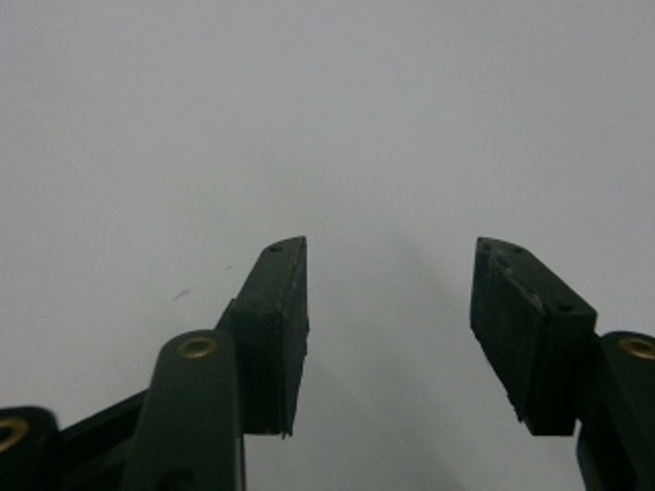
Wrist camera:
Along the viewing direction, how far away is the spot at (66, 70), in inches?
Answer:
8.1 inches
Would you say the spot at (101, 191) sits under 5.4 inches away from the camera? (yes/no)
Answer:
no
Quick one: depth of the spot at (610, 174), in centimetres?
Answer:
20.3 centimetres
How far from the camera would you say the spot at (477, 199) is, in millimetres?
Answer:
191 millimetres
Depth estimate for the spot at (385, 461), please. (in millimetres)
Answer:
143 millimetres
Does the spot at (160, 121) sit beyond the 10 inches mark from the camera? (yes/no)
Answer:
no
